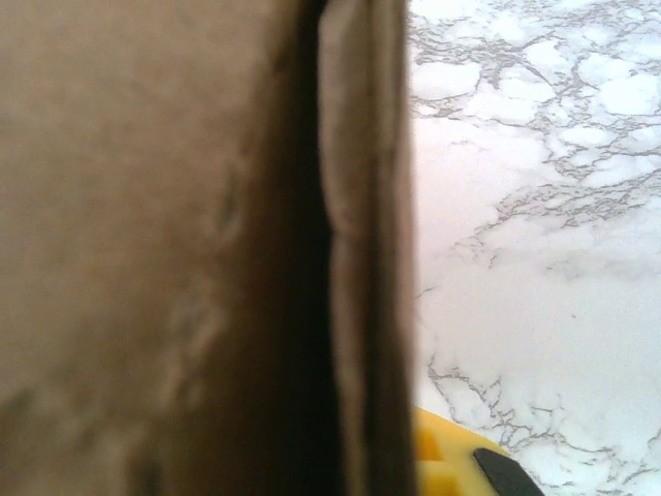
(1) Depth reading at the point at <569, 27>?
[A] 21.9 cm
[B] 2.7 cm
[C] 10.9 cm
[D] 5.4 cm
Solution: A
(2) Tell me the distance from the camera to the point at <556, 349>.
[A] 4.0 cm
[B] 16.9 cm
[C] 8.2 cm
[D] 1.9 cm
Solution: B
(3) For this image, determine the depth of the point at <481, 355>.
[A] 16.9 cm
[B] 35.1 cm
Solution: A
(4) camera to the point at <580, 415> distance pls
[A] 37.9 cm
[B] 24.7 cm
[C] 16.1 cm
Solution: C
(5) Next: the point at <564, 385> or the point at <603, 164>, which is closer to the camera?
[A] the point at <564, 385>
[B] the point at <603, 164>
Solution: A
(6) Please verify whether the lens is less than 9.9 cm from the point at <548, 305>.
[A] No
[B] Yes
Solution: A
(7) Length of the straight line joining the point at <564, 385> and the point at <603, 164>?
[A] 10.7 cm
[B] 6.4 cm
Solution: A
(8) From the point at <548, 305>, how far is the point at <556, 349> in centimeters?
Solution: 1.9 cm.
